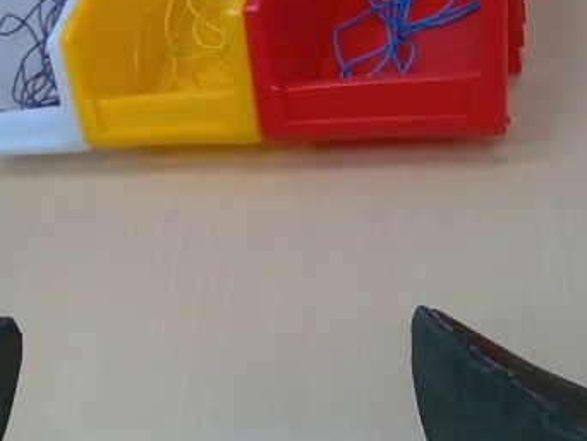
> Camera-to-spot at (229, 119) range? Use centimetres. Reply in plain English.
Maybe 35.4 centimeters.
> Need to know how much deeper the spot at (18, 100) is than the spot at (248, 366). Use centimetres. Reply in plain English.
The spot at (18, 100) sits 13.5 centimeters further back.
> From where this photo was taken, how far away is the spot at (78, 196)? Use centimetres. Reply in plain English.
It's roughly 42.1 centimeters from the lens.
> Camera distance of the spot at (469, 275)? Use centimetres. Reply in plain English.
Close to 30.0 centimeters.
> Estimate depth: the spot at (246, 237). Use centimetres. Reply in plain English.
Looks like 35.5 centimeters.
